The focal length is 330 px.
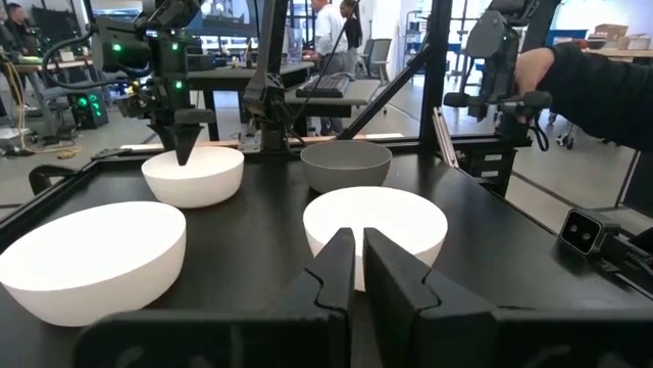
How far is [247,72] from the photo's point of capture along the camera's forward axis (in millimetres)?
1248

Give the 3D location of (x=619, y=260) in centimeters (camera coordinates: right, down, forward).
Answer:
(32.5, 8.2, 36.5)

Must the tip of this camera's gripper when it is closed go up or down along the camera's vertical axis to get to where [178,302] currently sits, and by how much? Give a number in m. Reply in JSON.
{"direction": "down", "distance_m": 0.095}

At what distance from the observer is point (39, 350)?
0.277 metres

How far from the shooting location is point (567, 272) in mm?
366

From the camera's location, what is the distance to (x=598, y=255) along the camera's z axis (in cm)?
38.2

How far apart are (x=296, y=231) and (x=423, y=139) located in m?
0.449

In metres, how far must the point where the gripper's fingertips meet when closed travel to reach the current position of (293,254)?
0.302

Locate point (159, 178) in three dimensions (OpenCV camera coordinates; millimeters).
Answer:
(-245, -13, 476)

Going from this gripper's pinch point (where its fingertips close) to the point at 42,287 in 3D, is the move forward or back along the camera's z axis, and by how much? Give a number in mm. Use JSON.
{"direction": "forward", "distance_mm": 150}

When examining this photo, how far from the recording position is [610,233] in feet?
1.229

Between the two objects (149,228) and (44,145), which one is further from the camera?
(44,145)

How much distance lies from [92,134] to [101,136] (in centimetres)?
16.2

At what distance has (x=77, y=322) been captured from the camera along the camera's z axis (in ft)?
0.940

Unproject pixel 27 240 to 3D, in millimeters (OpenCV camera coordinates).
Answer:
(-298, 53, 322)

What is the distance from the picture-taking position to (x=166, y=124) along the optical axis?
53.8 centimetres

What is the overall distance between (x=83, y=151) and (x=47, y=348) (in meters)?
4.097

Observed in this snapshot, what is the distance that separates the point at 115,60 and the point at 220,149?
0.203m

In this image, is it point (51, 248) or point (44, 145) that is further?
point (44, 145)

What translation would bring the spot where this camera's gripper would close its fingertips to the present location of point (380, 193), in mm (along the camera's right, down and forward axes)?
(56, -11, 324)

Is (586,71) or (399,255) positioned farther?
(586,71)

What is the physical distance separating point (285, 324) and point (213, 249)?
1.329 feet

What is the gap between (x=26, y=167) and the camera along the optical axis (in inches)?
123.34

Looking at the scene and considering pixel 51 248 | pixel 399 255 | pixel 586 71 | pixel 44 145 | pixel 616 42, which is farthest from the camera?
pixel 44 145

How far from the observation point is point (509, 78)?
0.457 m

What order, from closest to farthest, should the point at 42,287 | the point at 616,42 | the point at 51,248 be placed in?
1. the point at 42,287
2. the point at 51,248
3. the point at 616,42

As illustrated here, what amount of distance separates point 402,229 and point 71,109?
17.203ft
